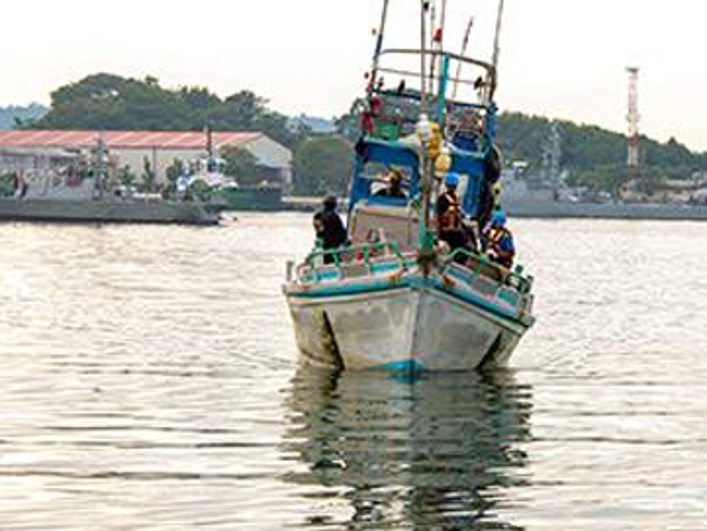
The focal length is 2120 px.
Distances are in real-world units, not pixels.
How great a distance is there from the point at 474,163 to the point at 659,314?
20608mm

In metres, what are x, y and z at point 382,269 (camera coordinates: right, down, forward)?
(0.46, 0.06, 33.09)

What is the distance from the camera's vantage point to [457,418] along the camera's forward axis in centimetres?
2895

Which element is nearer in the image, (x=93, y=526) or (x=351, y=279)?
(x=93, y=526)

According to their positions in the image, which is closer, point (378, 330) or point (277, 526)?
point (277, 526)

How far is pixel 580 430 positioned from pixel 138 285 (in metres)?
44.7

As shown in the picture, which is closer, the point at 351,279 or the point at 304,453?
the point at 304,453

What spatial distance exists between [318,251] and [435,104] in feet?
19.0

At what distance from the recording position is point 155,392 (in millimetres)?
33005

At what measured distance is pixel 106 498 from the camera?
69.6 ft

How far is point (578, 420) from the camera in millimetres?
29786

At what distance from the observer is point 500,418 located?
29348 mm

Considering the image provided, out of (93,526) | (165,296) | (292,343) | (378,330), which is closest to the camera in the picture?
(93,526)

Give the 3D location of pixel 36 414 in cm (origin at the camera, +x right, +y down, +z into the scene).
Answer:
(-434, 204, 2931)

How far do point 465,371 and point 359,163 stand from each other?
6.91 meters

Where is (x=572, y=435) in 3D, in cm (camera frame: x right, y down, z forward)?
(287, 223, 2767)

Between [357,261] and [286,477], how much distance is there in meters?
11.3

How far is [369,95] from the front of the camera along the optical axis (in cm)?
4011

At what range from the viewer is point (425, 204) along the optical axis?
3250cm

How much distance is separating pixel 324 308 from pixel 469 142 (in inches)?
278

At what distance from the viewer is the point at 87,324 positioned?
50.0 m

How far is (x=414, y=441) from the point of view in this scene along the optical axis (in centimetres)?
2624

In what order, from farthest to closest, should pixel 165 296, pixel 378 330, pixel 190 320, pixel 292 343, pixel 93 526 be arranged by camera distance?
pixel 165 296
pixel 190 320
pixel 292 343
pixel 378 330
pixel 93 526
